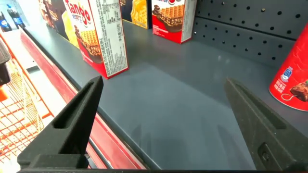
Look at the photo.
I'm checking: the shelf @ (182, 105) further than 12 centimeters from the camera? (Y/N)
Y.

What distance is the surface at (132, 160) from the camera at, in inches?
7.4 inches.

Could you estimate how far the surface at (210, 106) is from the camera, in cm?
25.2 centimeters.

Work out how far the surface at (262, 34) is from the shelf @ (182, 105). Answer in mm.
231 millimeters.

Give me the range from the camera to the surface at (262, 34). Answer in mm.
319 millimeters.

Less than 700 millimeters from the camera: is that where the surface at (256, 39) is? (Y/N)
Y.

